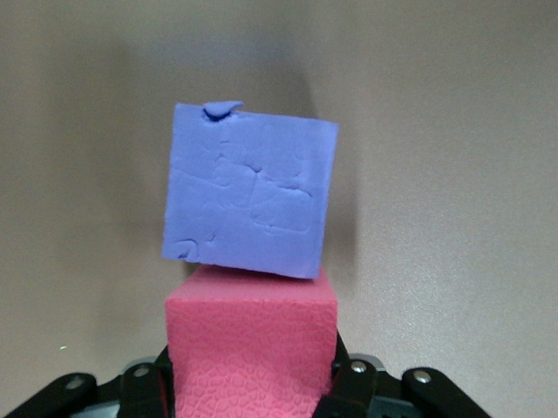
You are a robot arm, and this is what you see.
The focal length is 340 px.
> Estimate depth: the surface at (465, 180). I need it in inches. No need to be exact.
It's roughly 7 inches from the lens.
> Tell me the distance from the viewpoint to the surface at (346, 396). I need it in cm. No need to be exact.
Approximately 9 centimetres.
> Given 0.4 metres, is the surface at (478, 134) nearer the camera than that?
Yep
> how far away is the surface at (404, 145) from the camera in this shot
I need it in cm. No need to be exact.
I'd estimate 17 centimetres.
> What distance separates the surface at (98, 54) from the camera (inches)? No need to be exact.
Around 7 inches.
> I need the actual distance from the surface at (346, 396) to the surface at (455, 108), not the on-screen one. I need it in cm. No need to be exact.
Around 15 centimetres.
